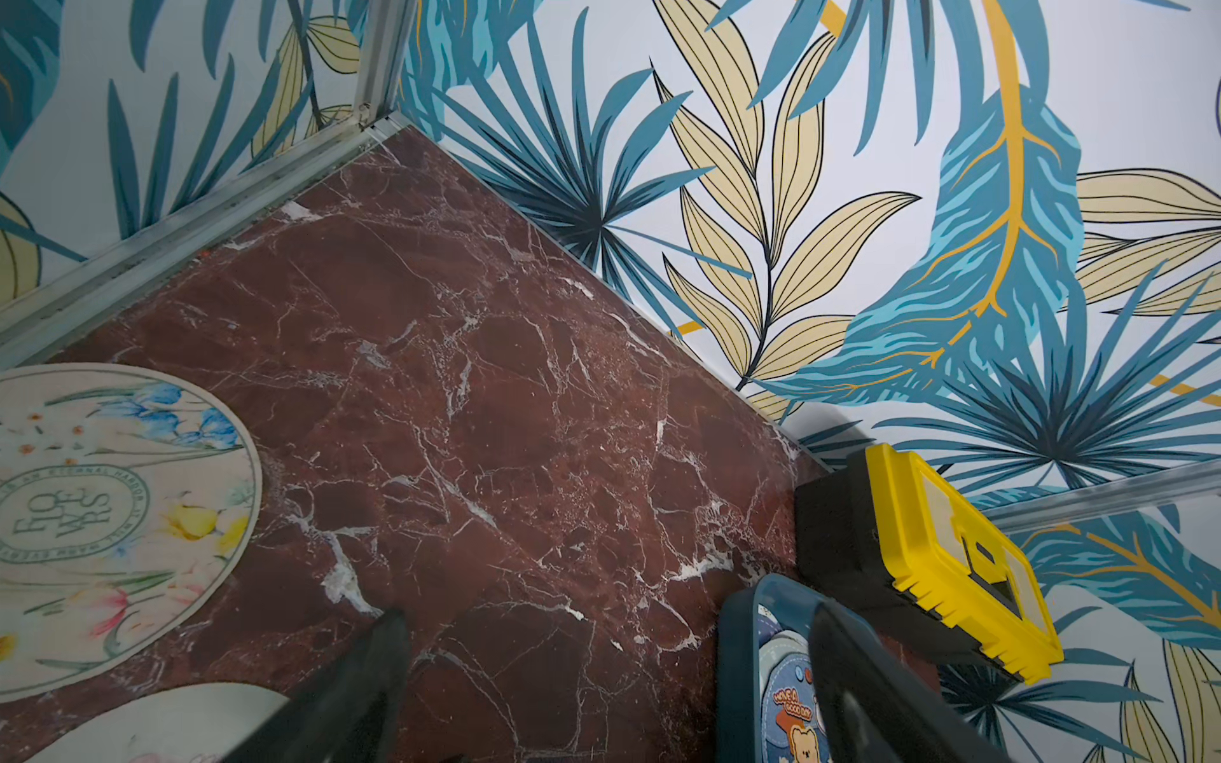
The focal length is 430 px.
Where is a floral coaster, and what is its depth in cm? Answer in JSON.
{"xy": [129, 459], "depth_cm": 27.3}
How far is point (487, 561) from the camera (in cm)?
37.7
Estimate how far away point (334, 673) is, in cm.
7.3
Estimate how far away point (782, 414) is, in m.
0.776
